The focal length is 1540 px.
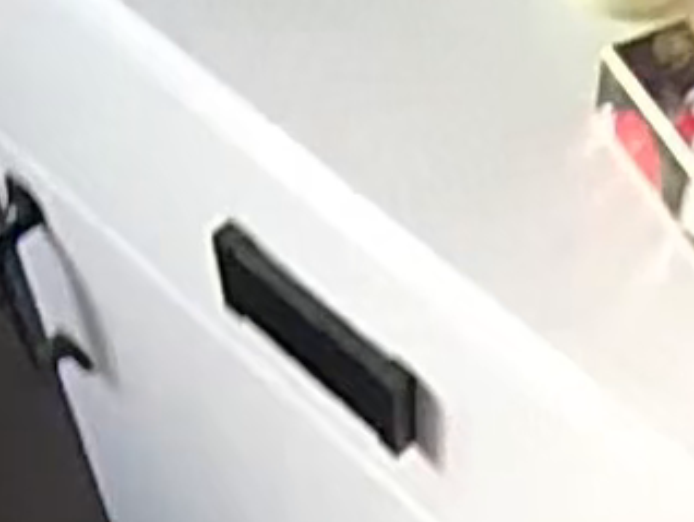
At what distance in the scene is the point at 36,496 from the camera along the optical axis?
111.4 centimetres

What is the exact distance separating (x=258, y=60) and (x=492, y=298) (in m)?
0.088

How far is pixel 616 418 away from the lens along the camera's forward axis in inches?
12.54

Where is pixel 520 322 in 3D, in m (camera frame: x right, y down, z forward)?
(0.037, 0.013, 0.328)

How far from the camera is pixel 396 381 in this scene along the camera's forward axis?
0.410m

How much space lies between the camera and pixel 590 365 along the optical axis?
31.9cm

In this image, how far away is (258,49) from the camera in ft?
1.229

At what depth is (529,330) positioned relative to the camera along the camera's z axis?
327 mm

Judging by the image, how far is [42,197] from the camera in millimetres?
560

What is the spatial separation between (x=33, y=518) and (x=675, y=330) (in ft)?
2.799

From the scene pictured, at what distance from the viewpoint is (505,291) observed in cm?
33.3

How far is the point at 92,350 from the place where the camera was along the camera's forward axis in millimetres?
643

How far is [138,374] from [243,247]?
204 mm

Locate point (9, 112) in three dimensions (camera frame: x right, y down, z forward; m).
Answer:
(-0.116, -0.051, 0.535)

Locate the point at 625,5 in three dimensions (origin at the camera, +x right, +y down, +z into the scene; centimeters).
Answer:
(6.6, -6.1, 36.1)

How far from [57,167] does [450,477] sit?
0.621 feet
